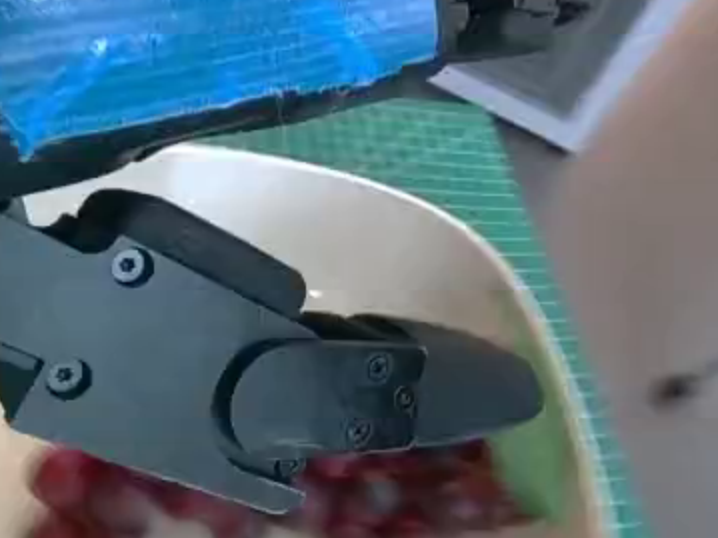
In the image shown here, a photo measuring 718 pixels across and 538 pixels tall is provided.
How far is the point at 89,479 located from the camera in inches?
9.51

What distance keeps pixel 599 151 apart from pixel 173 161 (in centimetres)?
179.2

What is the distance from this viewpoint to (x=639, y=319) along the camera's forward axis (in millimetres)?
1603

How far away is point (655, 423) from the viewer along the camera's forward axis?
1.447 meters

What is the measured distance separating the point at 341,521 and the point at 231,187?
12.9 centimetres

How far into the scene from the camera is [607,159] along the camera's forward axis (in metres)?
1.918

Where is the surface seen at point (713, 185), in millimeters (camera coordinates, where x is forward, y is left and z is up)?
(2003, -947, 224)

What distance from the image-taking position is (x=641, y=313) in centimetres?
161.9

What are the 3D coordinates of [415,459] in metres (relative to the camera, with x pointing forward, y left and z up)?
(0.258, -0.019, -0.062)

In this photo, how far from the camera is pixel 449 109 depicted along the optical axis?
44.9 cm

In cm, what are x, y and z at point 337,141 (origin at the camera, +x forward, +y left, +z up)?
(40.5, 1.1, 6.6)

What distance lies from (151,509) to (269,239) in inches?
4.42

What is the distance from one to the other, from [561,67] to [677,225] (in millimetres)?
497

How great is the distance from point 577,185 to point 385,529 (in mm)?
1660

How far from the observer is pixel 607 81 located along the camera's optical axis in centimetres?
167.2

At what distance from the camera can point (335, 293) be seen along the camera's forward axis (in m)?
0.330

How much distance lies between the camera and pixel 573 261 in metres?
1.651

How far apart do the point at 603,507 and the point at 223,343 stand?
202mm
